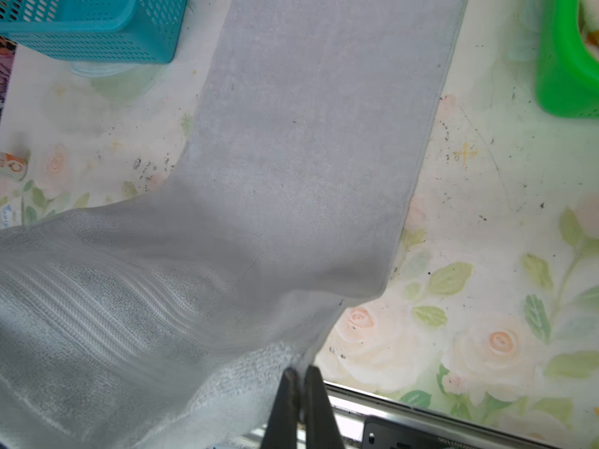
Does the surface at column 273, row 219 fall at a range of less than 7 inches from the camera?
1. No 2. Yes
1. No
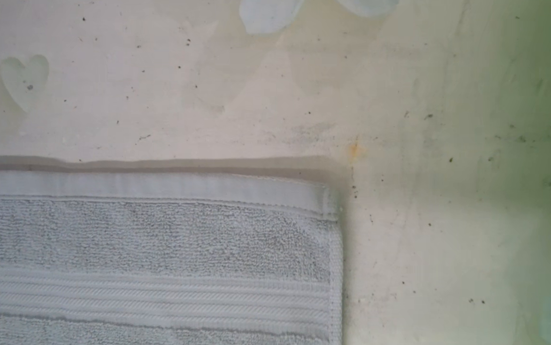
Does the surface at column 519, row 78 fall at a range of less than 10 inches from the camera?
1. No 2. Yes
2. Yes
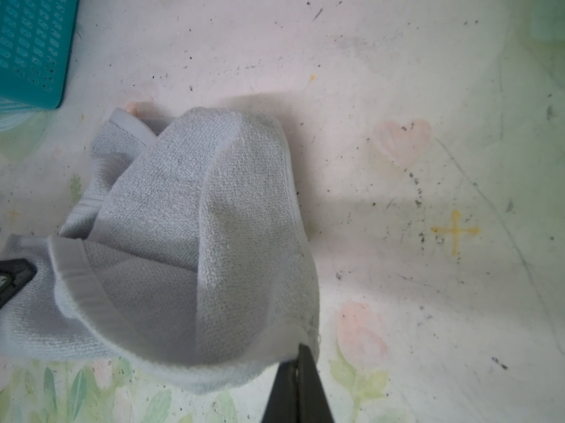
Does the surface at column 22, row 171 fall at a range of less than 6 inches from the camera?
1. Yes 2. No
2. No
